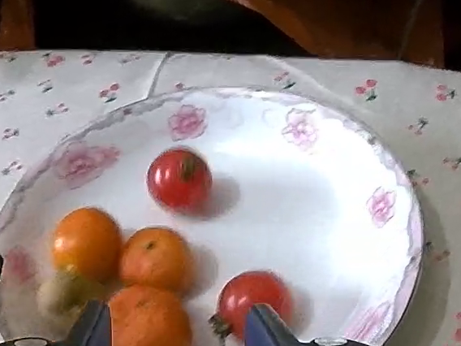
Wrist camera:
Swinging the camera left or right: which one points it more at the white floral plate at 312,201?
right
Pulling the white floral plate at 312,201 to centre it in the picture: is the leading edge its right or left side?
left
